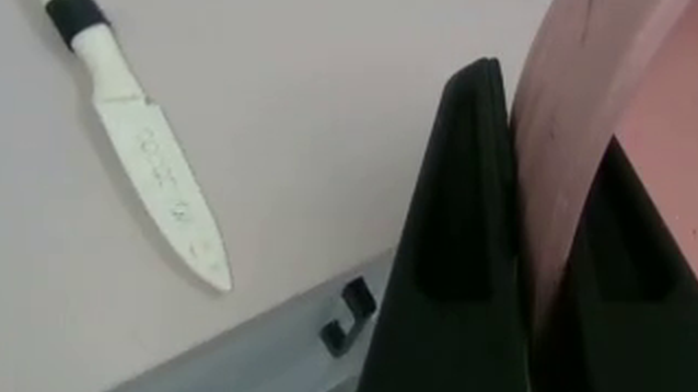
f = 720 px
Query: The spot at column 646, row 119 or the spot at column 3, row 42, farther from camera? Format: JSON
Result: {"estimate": "spot at column 3, row 42"}
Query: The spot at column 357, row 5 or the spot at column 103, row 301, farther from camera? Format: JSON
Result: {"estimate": "spot at column 357, row 5"}
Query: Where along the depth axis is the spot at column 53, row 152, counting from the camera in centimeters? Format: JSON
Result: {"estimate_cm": 36.2}
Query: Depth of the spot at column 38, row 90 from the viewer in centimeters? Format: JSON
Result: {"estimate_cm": 37.6}
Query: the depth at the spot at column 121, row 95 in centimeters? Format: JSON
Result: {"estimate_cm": 37.2}
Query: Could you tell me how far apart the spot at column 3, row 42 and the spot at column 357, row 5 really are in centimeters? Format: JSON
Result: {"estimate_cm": 19.4}
